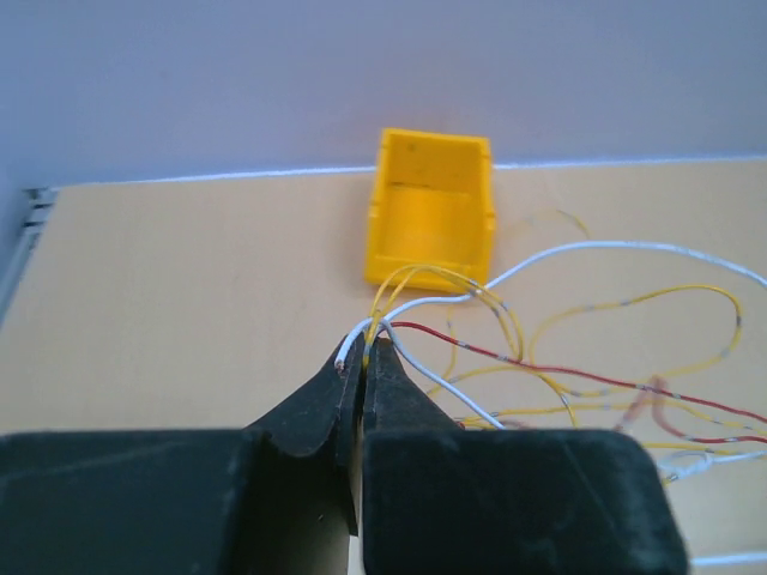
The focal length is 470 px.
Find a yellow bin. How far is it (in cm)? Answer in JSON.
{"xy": [433, 215], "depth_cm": 55.5}
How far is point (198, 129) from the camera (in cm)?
53.2
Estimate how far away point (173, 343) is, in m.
0.446
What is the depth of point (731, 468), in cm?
39.3
